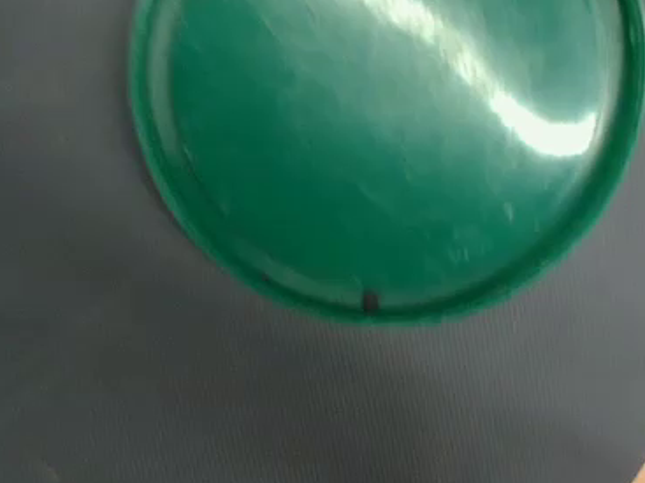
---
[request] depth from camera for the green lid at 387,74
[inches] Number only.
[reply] 7.4
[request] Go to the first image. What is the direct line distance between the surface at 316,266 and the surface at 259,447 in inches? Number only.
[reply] 1.5
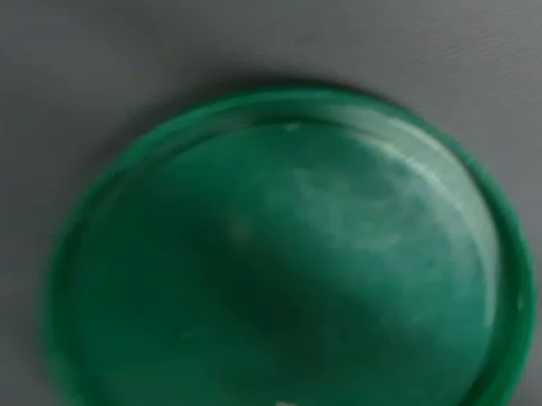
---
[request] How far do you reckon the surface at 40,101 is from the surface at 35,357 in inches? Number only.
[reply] 2.0
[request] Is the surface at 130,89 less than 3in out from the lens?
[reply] no
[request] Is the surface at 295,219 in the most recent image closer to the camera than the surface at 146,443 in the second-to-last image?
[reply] yes
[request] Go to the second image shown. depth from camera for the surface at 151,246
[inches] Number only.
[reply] 5.0
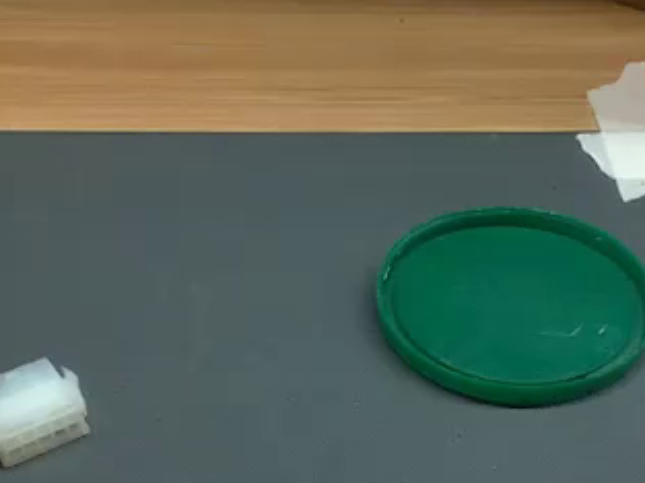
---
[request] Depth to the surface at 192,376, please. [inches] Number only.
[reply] 14.4
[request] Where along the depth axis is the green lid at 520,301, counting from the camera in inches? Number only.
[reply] 15.3
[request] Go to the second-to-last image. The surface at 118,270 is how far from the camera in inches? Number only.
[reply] 5.1
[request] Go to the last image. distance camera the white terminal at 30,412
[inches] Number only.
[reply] 13.3
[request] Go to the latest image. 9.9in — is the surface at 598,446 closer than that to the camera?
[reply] no
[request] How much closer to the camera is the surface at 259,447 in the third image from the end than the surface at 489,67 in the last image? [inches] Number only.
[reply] 12.3
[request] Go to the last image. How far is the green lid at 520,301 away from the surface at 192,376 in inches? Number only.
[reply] 4.1
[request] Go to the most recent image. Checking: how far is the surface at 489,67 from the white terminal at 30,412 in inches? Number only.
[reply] 10.1
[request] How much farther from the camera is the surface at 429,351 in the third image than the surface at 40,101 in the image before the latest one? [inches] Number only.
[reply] 9.8
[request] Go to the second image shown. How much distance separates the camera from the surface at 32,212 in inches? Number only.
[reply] 5.0
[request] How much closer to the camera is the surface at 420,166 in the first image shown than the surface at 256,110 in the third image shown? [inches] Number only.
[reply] 11.6
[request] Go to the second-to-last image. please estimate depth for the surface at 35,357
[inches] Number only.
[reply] 5.4
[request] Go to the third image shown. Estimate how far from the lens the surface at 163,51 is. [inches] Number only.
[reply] 20.5
